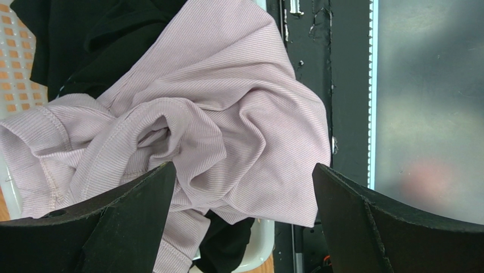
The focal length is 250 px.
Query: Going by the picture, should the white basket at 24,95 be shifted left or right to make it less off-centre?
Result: Right
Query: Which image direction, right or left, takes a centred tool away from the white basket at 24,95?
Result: Right
